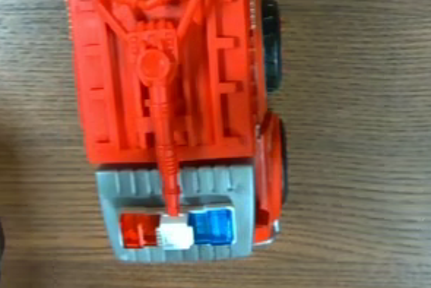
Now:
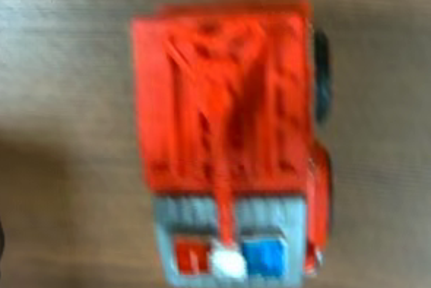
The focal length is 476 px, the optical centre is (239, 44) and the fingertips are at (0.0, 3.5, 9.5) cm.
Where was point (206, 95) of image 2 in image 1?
[145, 61]
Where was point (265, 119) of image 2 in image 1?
[208, 84]
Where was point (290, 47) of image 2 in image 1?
[231, 8]
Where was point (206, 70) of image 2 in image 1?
[144, 35]
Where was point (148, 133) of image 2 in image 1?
[87, 104]
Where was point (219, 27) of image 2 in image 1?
out of view
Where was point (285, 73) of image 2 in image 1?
[227, 35]
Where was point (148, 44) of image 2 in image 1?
[83, 10]
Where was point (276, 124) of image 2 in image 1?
[220, 89]
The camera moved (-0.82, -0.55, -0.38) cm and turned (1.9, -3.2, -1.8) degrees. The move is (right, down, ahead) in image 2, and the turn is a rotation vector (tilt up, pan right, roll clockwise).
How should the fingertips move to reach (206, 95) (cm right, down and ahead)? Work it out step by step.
In image 1: (145, 61)
Lens distortion: small
With the camera's turn undone = (145, 61) rotated by (-1.9, 3.2, 1.8) degrees = (171, 74)
Parallax in x = 171 - 206 = -35 px
Pixels from centre = 171 - 239 = -68 px
Depth = (focal length * move right - pixels from centre * move ahead) / parallax = (476 * (-0.82) - (-68) * (-0.38)) / (-35) = (-390.32 - 25.84) / (-35) = -416.16 / (-35) = 11.9 cm
Right of the camera = (x - centre x) * depth / focal length = (206 - 239) * 11.9 / 476 = -0.8 cm
Down from the camera = (y - centre y) * depth / focal length = (95 - 44) * 11.9 / 476 = 1.3 cm
From the fingertips = (right, down, depth) - fingertips = (-0.8, 1.3, 11.9) - (0.0, 3.5, 9.5) = (-0.8, -2.2, 2.4) cm
Would closing now pinch that exact spot? no
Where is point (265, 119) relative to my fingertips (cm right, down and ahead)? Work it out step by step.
In image 1: (208, 84)
Lens distortion: small
With the camera's turn undone = (208, 84) rotated by (-1.9, 3.2, 1.8) degrees = (233, 99)
Parallax in x = 233 - 265 = -32 px
Pixels from centre = 233 - 239 = -6 px
Depth = (focal length * move right - pixels from centre * move ahead) / parallax = (476 * (-0.82) - (-6) * (-0.38)) / (-32) = (-390.32 - 2.28) / (-32) = -392.6 / (-32) = 12.3 cm
Right of the camera = (x - centre x) * depth / focal length = (265 - 239) * 12.3 / 476 = 0.7 cm
Down from the camera = (y - centre y) * depth / focal length = (119 - 44) * 12.3 / 476 = 1.9 cm
From the fingertips = (right, down, depth) - fingertips = (0.7, 1.9, 12.3) - (0.0, 3.5, 9.5) = (0.7, -1.6, 2.8) cm
Would closing now pinch that exact spot? no
